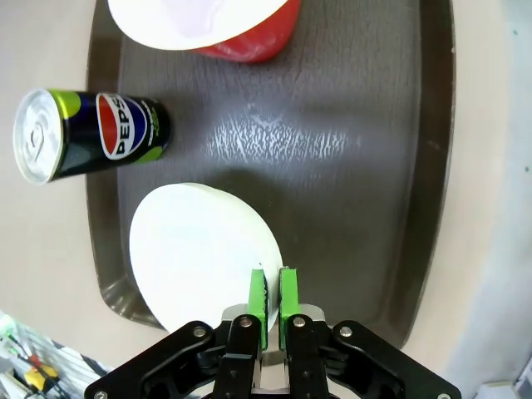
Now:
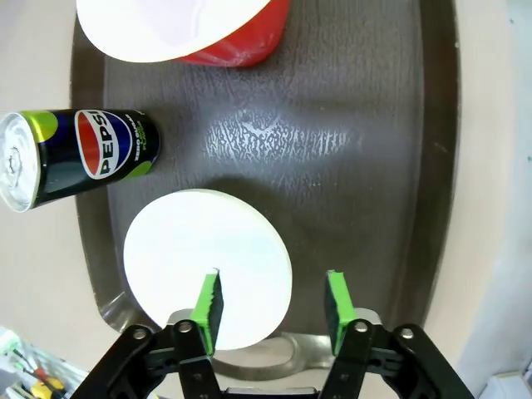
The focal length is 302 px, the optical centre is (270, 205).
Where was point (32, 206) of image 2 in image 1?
[50, 180]
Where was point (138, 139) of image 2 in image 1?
[152, 124]
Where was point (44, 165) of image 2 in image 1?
[66, 140]
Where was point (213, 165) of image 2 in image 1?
[221, 154]
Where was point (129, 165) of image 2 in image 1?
[142, 149]
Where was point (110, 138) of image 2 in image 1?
[127, 121]
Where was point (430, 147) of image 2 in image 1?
[425, 145]
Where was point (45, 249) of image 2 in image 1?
[50, 231]
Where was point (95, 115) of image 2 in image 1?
[114, 99]
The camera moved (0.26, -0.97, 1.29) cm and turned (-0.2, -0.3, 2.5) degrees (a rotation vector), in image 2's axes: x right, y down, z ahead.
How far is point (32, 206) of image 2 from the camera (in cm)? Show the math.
Same point in image 1: (50, 180)
Lens distortion: too large to triangulate
Estimated depth: about 11.7 cm
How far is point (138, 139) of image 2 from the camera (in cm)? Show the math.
Same point in image 1: (152, 124)
Lens distortion: too large to triangulate
Estimated depth: about 18.3 cm
